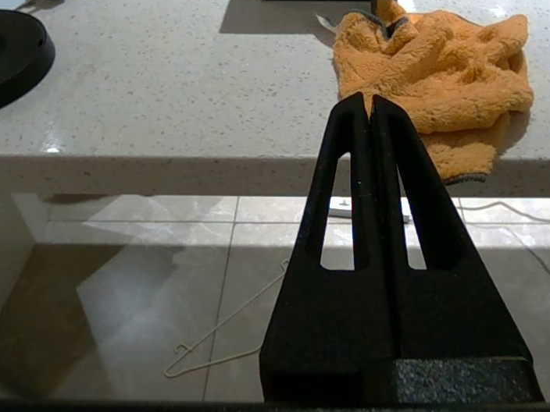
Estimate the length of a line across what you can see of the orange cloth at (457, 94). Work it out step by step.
Real size ~ 13.7 cm
Endpoints: (337, 77), (531, 106)
Size in the image = sqrt((531 - 337)**2 + (106 - 77)**2) = 196 px
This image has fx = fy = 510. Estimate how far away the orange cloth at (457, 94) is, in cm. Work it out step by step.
Depth = focal length * real size / size in the image = 510 * 13.7 / 196 = 35.6 cm
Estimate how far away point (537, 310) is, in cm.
119.7
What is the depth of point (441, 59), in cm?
37.6
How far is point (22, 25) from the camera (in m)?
0.425
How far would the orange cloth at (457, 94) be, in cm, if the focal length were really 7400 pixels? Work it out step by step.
Depth = focal length * real size / size in the image = 7400 * 13.7 / 196 = 517.2 cm
